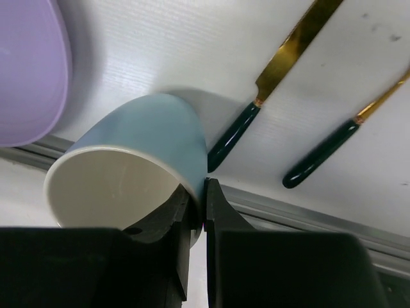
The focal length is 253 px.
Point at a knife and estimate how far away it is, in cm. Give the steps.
Location: (282, 64)
Edges: (260, 74), (276, 86)
Apparent size = sqrt((276 - 260)**2 + (86 - 74)**2) = 20 px
Actual size ~ 1.5 cm
Distance = focal length * actual size / apparent size = 253 * 1.5 / 20 = 19.0 cm
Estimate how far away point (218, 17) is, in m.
0.177
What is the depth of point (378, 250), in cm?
27.2
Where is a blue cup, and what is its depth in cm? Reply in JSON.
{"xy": [148, 135], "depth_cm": 12.5}
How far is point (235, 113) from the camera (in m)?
0.214
